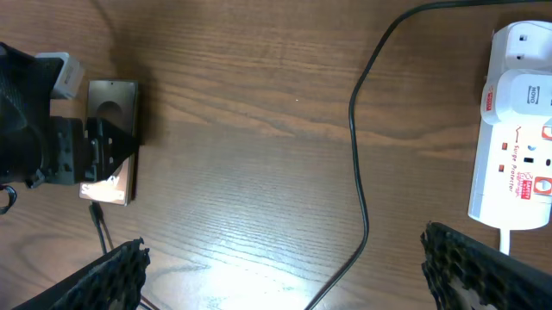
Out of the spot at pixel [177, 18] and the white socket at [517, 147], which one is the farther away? the spot at pixel [177, 18]
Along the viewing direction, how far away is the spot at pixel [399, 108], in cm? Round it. ~32 centimetres
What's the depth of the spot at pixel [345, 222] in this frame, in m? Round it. ~0.33 metres
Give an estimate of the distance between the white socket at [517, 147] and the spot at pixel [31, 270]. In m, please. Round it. ~0.63 metres
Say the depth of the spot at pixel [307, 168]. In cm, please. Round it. ~33 centimetres
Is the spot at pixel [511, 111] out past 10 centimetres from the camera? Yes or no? yes
